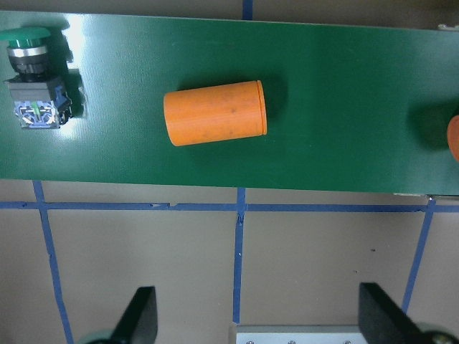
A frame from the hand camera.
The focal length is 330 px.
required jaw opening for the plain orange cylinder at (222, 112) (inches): 1.7
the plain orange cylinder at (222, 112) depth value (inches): 10.4
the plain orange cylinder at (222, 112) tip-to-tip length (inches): 3.1
